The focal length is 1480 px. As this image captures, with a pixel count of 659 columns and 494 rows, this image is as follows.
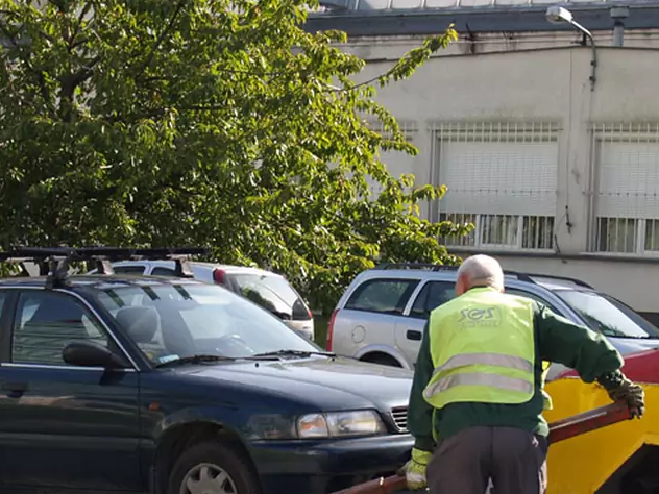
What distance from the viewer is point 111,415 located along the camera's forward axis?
8.43 m

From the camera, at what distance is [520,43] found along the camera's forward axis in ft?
89.0

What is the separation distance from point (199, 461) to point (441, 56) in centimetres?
1956

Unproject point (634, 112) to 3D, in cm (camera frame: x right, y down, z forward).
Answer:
(510, -226, 2470)

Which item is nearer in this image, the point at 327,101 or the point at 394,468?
the point at 394,468

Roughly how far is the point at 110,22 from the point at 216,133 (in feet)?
6.98

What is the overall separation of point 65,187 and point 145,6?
7.63 ft

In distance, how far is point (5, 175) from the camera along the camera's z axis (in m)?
17.5

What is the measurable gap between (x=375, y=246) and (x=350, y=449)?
11.6 meters

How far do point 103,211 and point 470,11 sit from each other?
41.0ft

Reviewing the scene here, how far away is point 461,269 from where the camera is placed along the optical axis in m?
6.61

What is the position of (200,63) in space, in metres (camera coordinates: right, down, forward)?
(-1.53, -2.18, 17.63)

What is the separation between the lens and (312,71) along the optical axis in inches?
719

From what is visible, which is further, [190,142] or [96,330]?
[190,142]

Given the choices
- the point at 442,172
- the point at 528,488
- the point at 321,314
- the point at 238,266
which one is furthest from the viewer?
the point at 442,172

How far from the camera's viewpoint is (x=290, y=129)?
17.4 m

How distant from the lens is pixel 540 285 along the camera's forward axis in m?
14.5

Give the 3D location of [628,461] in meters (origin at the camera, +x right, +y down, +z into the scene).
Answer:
(1.31, 0.94, 6.48)

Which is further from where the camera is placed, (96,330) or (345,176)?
(345,176)

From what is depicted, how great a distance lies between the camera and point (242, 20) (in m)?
18.1

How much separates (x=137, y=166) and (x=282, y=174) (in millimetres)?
1805

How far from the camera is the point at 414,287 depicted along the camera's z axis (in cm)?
1510

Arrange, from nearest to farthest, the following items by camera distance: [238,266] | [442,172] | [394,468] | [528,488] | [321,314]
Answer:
[528,488] → [394,468] → [238,266] → [321,314] → [442,172]
